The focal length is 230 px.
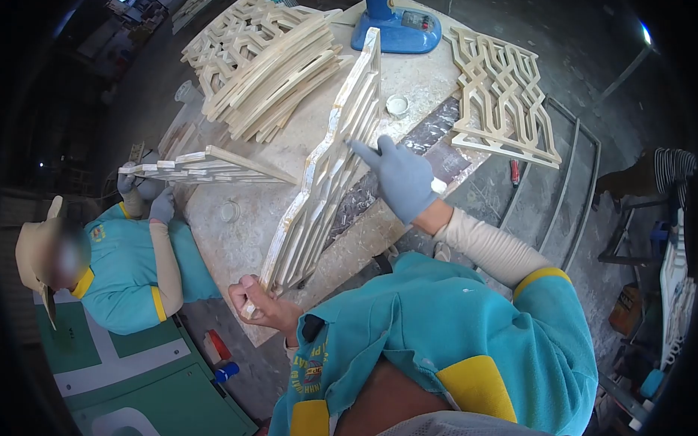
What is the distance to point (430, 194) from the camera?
0.318 meters

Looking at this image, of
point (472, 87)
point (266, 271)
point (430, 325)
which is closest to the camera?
point (430, 325)

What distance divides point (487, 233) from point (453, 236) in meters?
0.055

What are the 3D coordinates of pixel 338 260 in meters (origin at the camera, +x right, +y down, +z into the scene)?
(-0.027, 0.105, 0.568)

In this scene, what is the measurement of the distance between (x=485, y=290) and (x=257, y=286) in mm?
271

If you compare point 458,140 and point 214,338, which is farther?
point 214,338

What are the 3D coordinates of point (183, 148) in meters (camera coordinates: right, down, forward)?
(-0.689, -0.295, 0.745)

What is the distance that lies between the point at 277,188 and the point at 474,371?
62.5 cm

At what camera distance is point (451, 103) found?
53.0cm

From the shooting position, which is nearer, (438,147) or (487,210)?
(438,147)

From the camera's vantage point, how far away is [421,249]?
1327mm

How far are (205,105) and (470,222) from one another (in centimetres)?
55.9

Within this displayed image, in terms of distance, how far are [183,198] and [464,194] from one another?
1464mm

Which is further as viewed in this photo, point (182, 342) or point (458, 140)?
point (182, 342)

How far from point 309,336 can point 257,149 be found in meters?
0.585

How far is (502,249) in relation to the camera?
27.7 centimetres

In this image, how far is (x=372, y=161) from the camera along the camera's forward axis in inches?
12.81

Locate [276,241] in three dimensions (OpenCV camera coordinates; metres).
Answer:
(-0.091, 0.029, 0.279)

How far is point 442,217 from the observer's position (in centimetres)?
30.2

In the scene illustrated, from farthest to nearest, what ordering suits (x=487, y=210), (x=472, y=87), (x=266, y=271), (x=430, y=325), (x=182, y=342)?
(x=182, y=342) > (x=487, y=210) > (x=472, y=87) > (x=266, y=271) > (x=430, y=325)

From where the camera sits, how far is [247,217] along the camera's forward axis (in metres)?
0.650

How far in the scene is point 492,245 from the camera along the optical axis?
28.2cm

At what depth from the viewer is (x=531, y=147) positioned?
0.434 m
